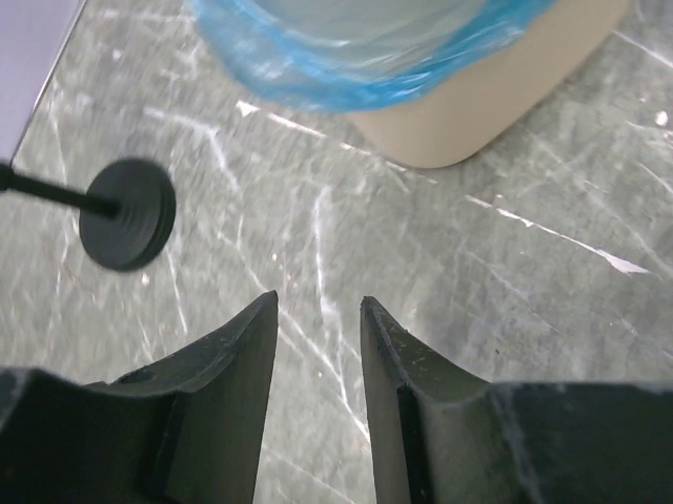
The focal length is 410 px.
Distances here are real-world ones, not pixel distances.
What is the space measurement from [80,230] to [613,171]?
17.12 inches

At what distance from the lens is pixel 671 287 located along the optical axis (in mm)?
222

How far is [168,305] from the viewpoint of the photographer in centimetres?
35.6

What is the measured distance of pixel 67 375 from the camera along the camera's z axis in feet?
1.285

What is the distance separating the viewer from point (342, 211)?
1.003 ft

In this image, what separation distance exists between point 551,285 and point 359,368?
0.438 ft

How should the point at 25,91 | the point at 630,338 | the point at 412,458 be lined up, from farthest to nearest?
the point at 25,91 > the point at 630,338 > the point at 412,458

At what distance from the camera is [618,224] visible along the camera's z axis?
0.774 ft

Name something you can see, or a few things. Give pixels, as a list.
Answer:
- bin (452,128)

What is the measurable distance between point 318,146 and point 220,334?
0.798 feet

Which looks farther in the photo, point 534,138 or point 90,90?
point 90,90

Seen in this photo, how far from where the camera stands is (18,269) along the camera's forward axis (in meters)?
0.446

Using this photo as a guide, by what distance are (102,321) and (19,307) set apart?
13.0 centimetres

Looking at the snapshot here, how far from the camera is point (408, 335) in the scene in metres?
0.103

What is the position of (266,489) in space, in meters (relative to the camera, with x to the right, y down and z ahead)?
(-0.050, 0.170, 0.295)

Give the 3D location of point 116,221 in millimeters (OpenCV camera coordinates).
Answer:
(-198, -30, 370)

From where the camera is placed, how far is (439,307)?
268 millimetres
